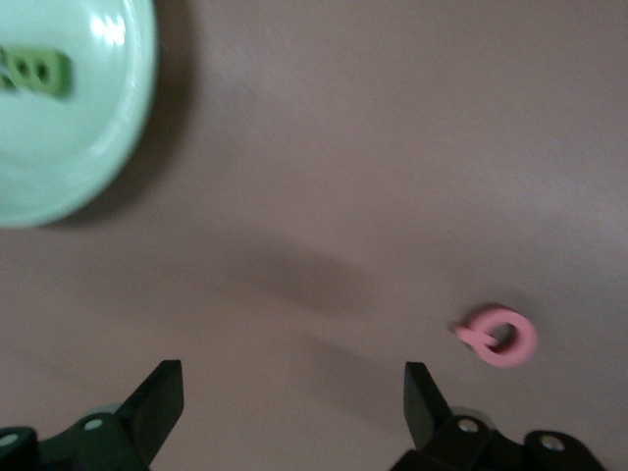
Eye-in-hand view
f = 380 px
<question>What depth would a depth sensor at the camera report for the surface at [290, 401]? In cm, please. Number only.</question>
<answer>23.9</answer>
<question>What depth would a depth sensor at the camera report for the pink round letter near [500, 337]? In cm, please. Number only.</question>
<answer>21.1</answer>
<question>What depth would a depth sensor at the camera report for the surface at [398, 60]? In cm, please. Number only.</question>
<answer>19.1</answer>
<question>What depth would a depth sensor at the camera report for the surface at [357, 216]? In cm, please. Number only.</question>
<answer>21.0</answer>
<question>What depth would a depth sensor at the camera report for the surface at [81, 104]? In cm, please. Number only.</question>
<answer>21.5</answer>
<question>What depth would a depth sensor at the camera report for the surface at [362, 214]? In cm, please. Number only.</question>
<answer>20.9</answer>
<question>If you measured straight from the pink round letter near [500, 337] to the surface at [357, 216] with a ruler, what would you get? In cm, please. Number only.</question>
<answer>10.5</answer>
